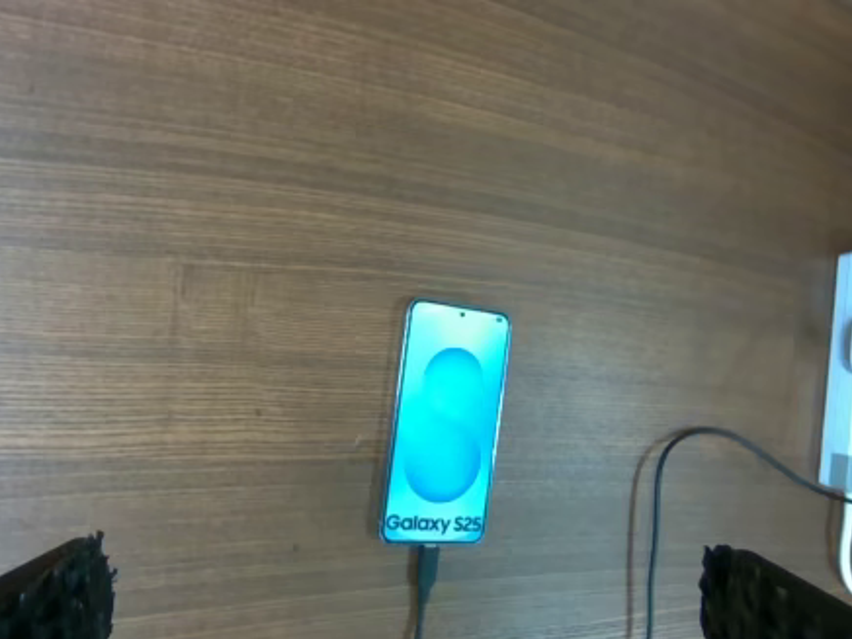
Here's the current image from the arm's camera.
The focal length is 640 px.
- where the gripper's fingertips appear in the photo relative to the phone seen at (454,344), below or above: below
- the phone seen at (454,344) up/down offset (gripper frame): 3.7 in down
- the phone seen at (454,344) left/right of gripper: right
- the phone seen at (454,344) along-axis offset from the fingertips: 11.0 in
